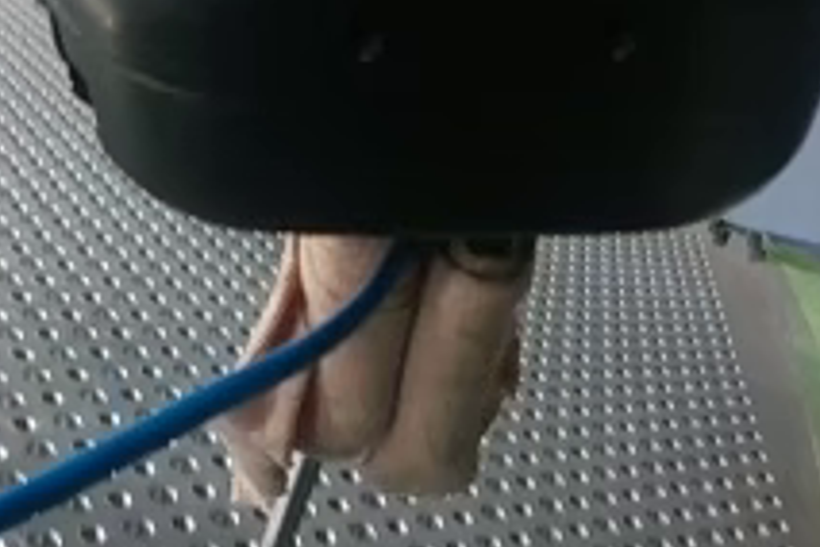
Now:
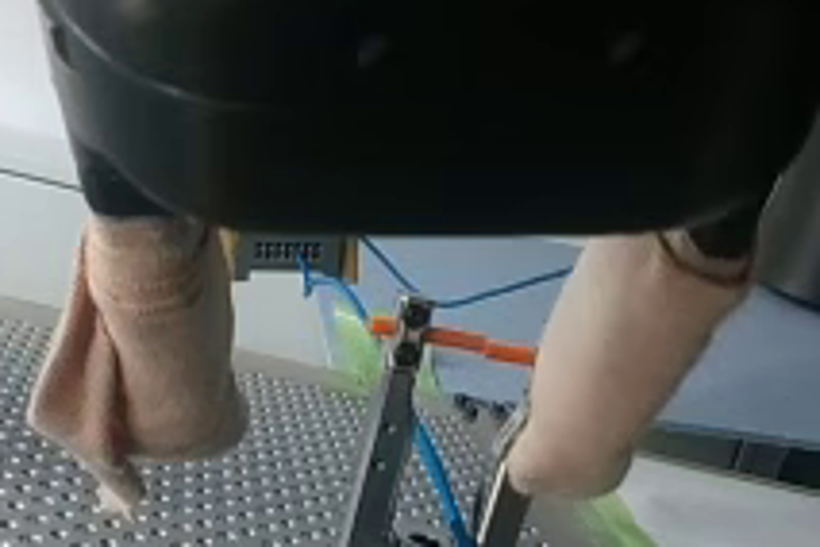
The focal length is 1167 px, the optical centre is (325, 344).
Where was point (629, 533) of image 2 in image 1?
out of view
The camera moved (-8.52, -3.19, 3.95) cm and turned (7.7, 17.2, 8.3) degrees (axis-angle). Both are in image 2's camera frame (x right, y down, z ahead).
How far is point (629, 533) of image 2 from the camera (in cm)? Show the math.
Same point in image 1: out of view, so can't triangulate
Depth ≈ 66.6 cm
